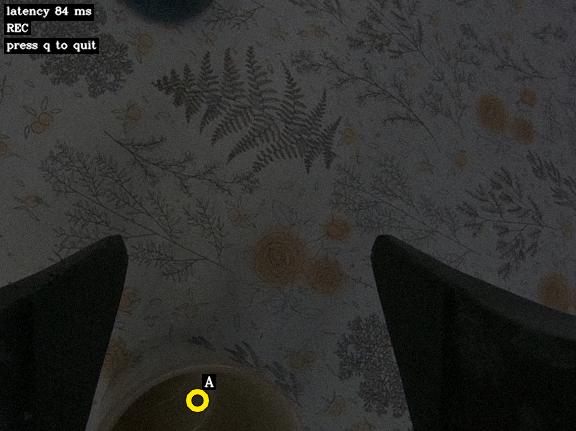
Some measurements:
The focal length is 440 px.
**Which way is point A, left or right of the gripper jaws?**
Left.

